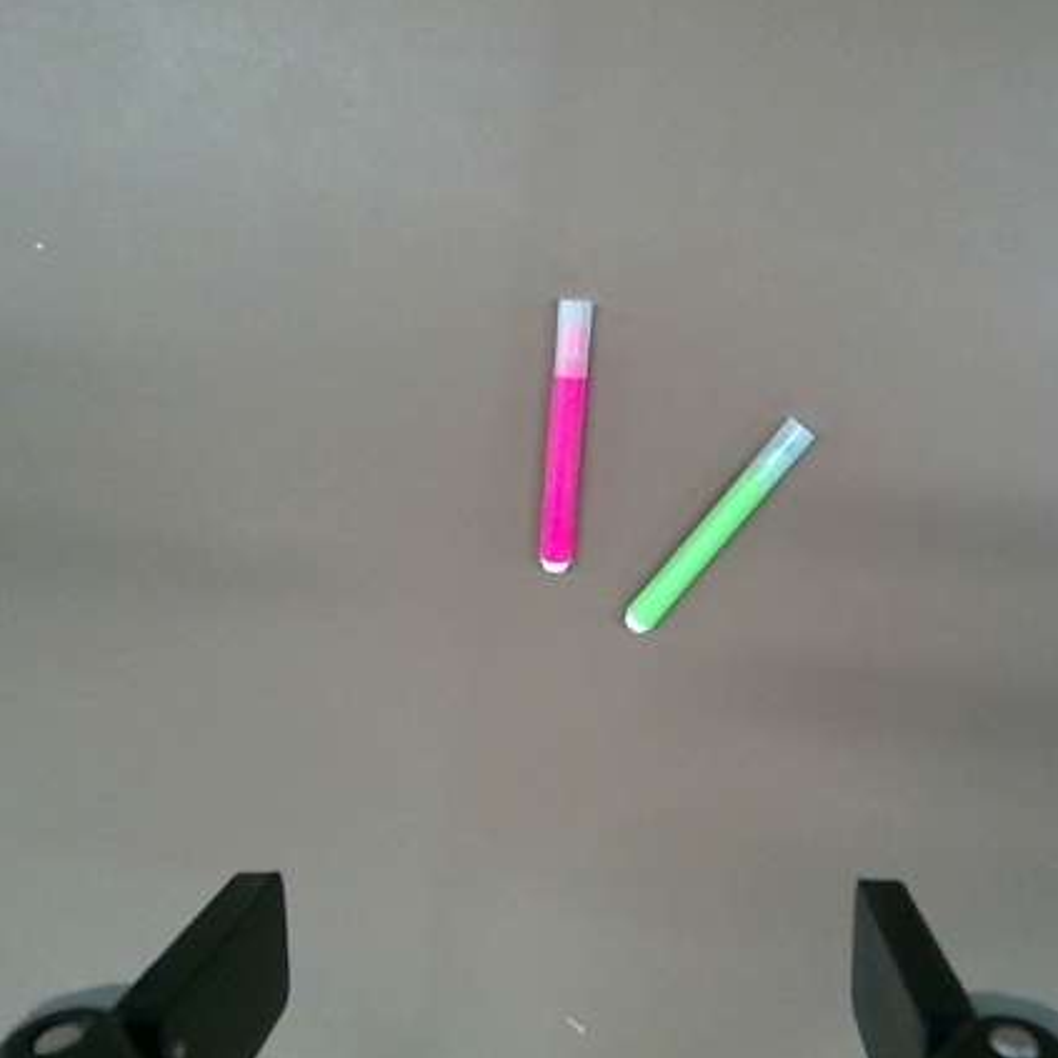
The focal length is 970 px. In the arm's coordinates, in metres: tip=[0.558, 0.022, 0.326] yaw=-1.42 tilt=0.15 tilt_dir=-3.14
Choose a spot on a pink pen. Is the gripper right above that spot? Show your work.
Pink pen: pixel (569, 398)
Going straight down, the gripper lands at: (629, 497)
Error right in the picture ≈ -0.028 m
Error up in the picture ≈ 0.051 m
Picture right, in the arm's axes = (cos(yaw), sin(yaw)) = (cos(-1.42), sin(-1.42)) = (0.150, -0.989)
Picture up, in the arm's axes = (-sin(yaw), cos(yaw)) = (0.989, 0.150)
Move = error right × picture right + error up × picture up = -0.028 × (0.150, -0.989) + 0.051 × (0.989, 0.150) = (0.046, 0.035) m
Goal = tip + move = (0.558, 0.022) + (0.046, 0.035) = (0.604, 0.057) m
Length of the move = √(0.046² + 0.035²) = 0.058 m
Lined up (within 0.02 m)? 0.058 ≥ 0.02, so no
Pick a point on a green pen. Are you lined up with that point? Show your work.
Green pen: pixel (791, 441)
Going straight down, the gripper lands at: (629, 497)
Error right in the picture ≈ 0.078 m
Error up in the picture ≈ 0.029 m
Picture right, in the arm's axes = (cos(yaw), sin(yaw)) = (cos(-1.42), sin(-1.42)) = (0.150, -0.989)
Picture up, in the arm's axes = (-sin(yaw), cos(yaw)) = (0.989, 0.150)
Move = error right × picture right + error up × picture up = 0.078 × (0.150, -0.989) + 0.029 × (0.989, 0.150) = (0.040, -0.073) m
Goal = tip + move = (0.558, 0.022) + (0.040, -0.073) = (0.598, -0.051) m
Length of the move = √(0.040² + (-0.073)²) = 0.083 m
Lined up (within 0.02 m)? 0.083 ≥ 0.02, so no
